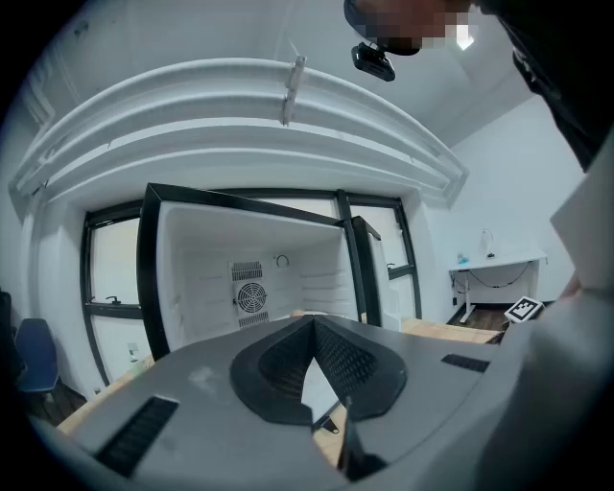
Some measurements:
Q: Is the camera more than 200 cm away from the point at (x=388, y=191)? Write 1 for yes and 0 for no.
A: 0
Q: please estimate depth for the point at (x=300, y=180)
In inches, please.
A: ~43.5 in
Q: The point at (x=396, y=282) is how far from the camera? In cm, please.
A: ~145.3 cm
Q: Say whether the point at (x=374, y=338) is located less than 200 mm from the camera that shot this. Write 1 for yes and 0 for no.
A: 1
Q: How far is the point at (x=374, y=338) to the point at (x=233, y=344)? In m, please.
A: ~0.079 m
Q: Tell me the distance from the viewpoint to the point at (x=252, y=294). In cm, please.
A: ~36.7 cm
